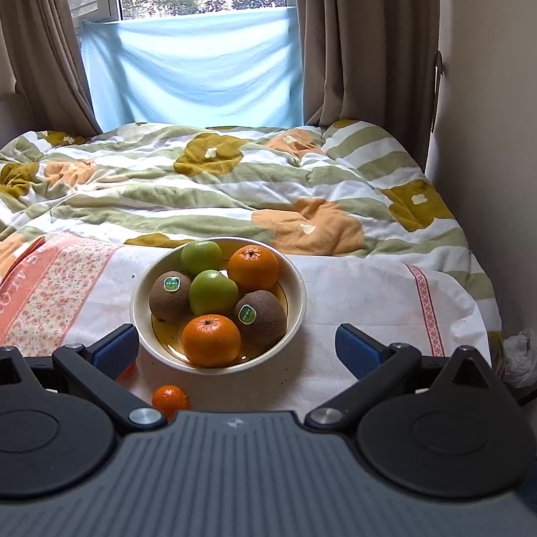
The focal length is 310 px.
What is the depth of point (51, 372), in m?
0.07
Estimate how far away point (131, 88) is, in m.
1.45
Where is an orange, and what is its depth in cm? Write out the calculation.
Position in the image: (210, 338)
Edge pixels: (211, 314), (211, 367)
Size in the image = 367 - 314 = 53 px
Actual size ≈ 5.2 cm
Depth = focal length × actual size / size in the image = 310 × 5.2 / 53 = 30.4 cm
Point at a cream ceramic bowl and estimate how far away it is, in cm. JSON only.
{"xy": [291, 282], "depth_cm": 36.5}
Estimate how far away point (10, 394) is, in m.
0.05
